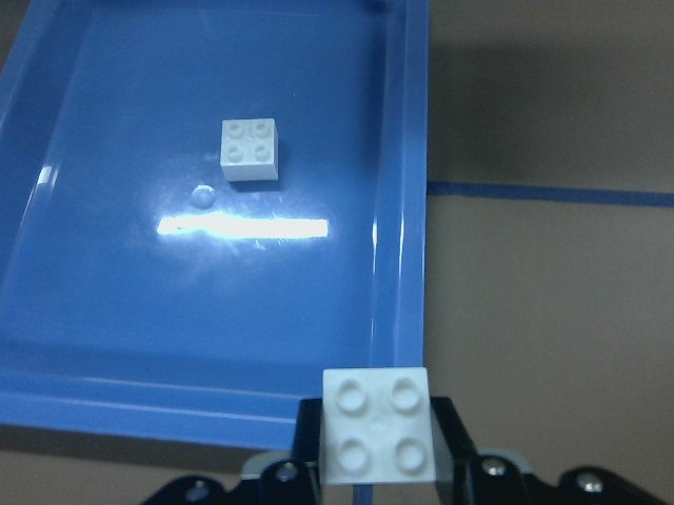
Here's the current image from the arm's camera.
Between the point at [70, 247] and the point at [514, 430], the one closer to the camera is the point at [514, 430].
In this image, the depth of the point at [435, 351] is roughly 0.266m.
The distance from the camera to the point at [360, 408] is 0.143m.
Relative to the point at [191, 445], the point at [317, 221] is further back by 0.047m.
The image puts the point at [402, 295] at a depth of 0.248m.
